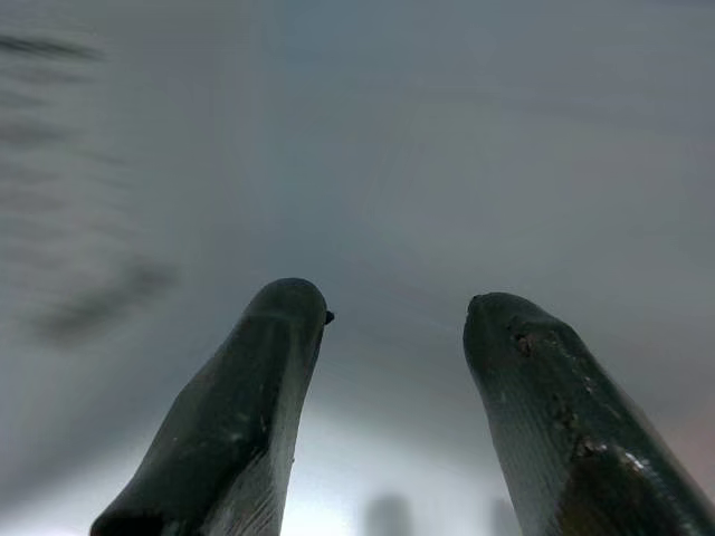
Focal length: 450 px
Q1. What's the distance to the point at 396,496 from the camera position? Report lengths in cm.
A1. 20.0 centimeters.

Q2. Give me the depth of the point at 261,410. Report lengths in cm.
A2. 6.1 centimeters.

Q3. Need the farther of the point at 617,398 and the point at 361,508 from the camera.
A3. The point at 361,508.

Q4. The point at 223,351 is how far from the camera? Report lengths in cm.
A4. 6.9 centimeters.

